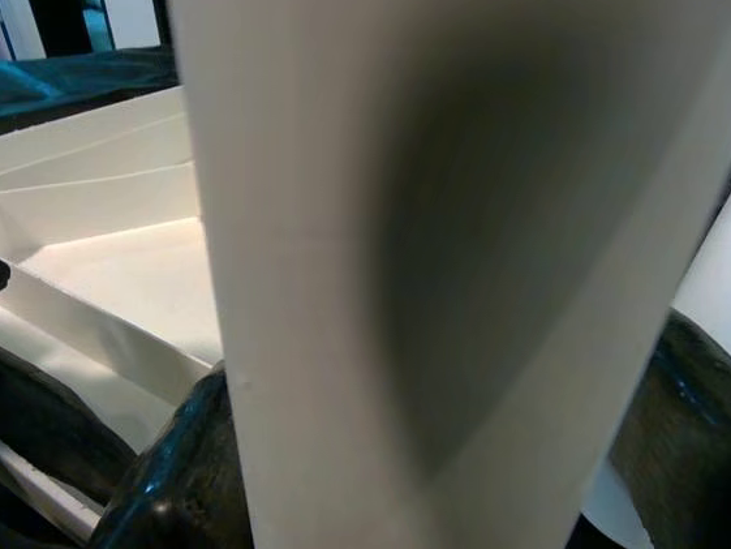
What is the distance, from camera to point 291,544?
0.062m

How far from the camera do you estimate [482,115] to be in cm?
5.7

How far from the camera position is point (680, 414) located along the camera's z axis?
6.3cm

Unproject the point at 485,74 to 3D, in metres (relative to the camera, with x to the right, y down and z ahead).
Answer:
(0.013, -0.021, 0.056)

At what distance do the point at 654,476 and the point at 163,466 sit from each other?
61mm

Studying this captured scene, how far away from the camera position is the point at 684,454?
0.062 metres

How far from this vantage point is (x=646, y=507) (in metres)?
0.068

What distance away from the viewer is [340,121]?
0.055 m

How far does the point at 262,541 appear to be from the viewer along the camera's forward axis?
0.064 metres

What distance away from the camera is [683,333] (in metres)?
0.071

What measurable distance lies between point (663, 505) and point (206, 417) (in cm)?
5.9

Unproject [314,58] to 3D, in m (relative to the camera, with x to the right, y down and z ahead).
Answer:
(-0.005, -0.022, 0.053)

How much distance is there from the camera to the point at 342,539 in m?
0.061

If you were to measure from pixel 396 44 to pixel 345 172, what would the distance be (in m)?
0.014

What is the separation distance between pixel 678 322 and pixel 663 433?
0.056 feet

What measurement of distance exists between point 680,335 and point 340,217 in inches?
1.96

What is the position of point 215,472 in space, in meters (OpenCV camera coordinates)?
(-0.018, 0.023, 0.063)
